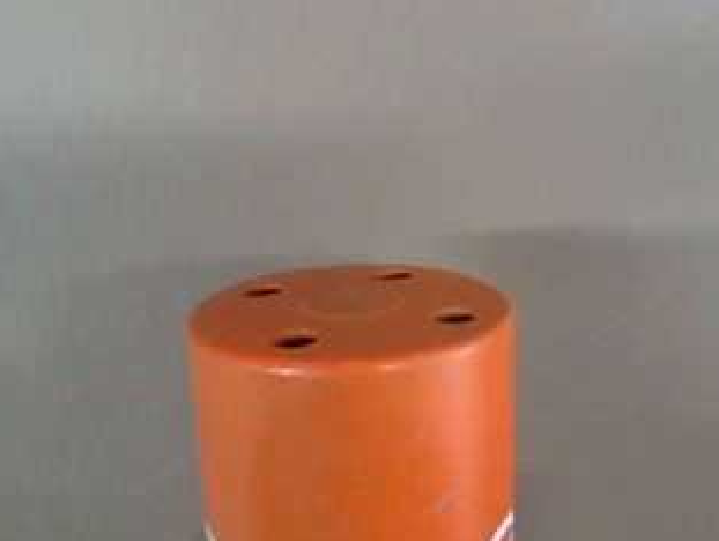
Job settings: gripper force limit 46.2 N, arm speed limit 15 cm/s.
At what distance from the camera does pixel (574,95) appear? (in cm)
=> 18.0 cm
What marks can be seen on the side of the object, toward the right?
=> There are a few small, pale grey scuffs on its side.
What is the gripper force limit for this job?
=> 46.2 N
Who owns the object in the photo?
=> Can't tell from the photo.
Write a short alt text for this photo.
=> An orange cylinder with holes in its top stands against a plain grey background.
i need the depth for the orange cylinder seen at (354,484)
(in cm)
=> 11.2 cm
